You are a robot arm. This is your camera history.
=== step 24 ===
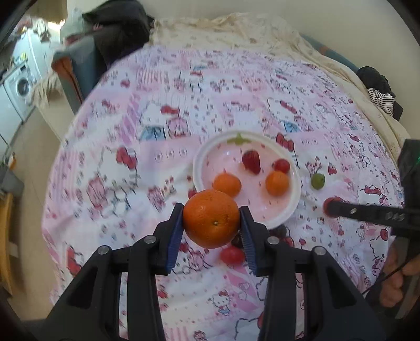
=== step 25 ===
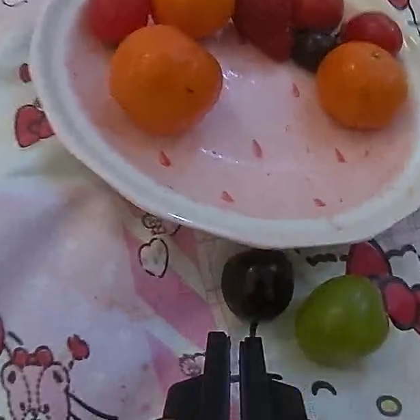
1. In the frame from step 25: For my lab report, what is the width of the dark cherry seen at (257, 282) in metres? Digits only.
0.026
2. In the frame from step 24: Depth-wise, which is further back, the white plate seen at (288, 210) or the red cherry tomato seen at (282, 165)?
red cherry tomato
